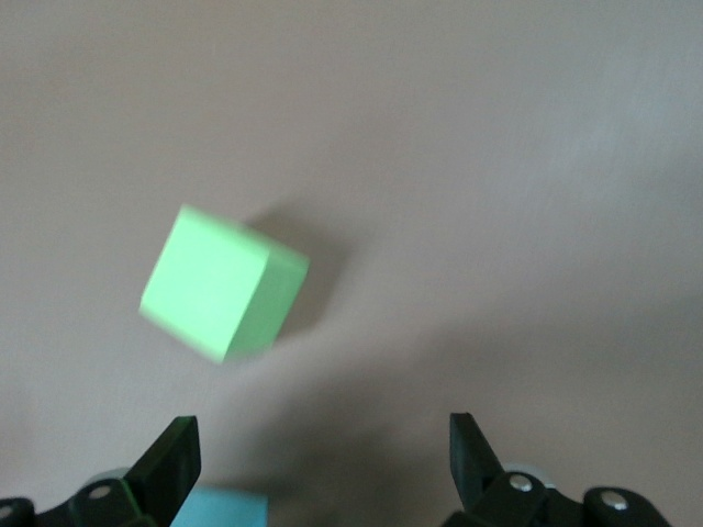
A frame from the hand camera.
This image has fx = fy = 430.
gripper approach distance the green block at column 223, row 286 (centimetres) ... 6.3
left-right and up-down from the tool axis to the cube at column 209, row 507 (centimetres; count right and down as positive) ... -8.7, 12.0
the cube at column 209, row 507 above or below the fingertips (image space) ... below
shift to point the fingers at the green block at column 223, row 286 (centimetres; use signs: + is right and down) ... -5.7, -4.2
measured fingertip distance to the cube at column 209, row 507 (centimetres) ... 18.6
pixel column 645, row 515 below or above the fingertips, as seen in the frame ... below
